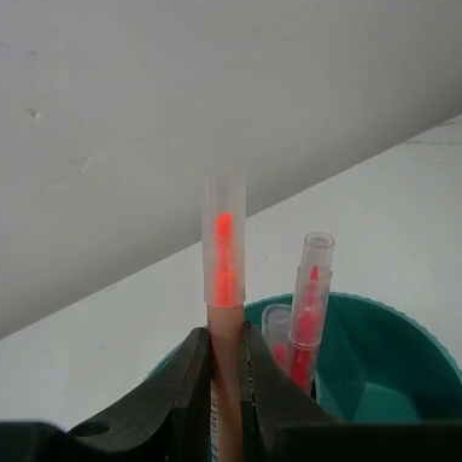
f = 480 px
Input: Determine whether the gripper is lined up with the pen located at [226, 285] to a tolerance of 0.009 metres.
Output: Nope.
